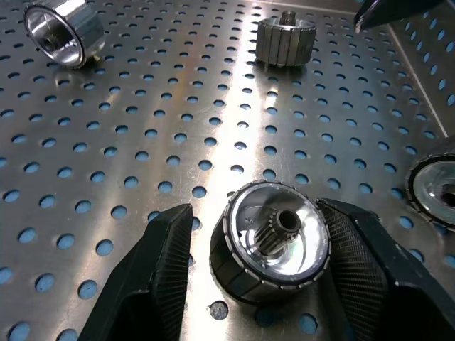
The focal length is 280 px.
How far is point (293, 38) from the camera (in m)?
0.17
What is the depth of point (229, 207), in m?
0.09
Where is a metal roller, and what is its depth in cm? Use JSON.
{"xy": [271, 245], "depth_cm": 8.2}
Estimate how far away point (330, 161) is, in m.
0.14
